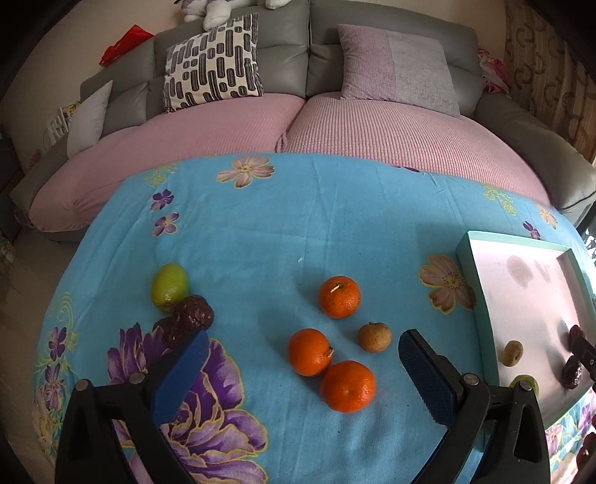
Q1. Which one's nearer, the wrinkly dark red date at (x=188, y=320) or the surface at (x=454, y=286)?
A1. The wrinkly dark red date at (x=188, y=320).

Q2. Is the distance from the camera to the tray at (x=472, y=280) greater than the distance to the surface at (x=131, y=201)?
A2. No.

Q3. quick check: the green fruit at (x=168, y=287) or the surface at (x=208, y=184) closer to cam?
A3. The green fruit at (x=168, y=287).

